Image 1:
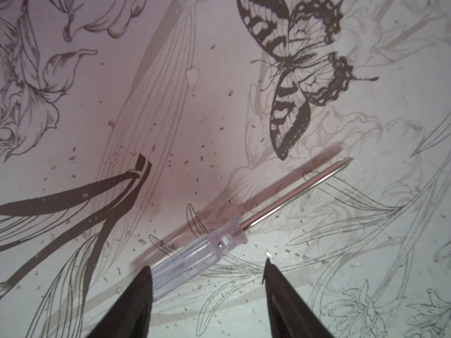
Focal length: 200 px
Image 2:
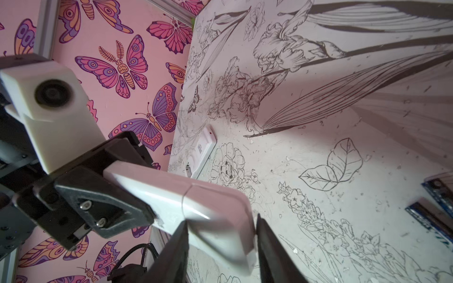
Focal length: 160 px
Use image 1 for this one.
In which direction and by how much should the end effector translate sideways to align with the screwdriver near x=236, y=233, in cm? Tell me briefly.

1.9 cm right, more or less.

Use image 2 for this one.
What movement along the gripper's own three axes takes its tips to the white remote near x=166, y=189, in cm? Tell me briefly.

It's 3.3 cm left, 1.7 cm up and 1.3 cm forward.

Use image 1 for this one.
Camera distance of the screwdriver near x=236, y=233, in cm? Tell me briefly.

12.2 cm, roughly.

